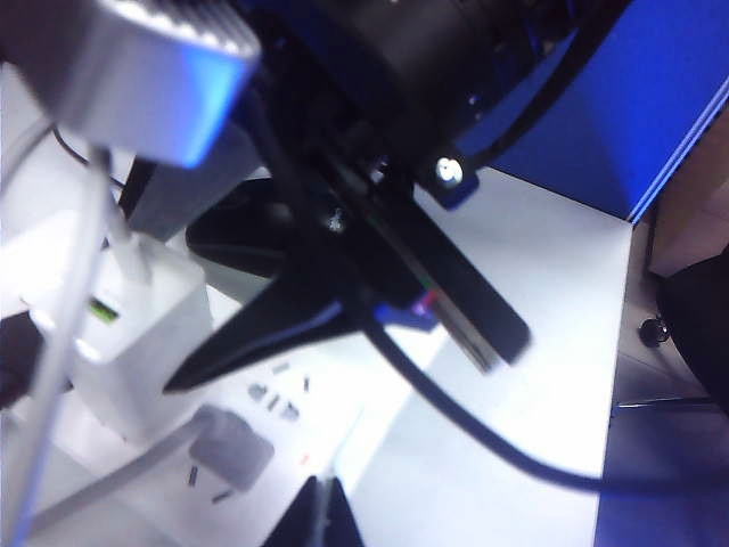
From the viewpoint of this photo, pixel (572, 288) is 16 inches away.
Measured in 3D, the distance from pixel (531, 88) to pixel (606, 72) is 2 inches.
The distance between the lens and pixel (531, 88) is 17 inches.
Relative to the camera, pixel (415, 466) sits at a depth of 12 inches.
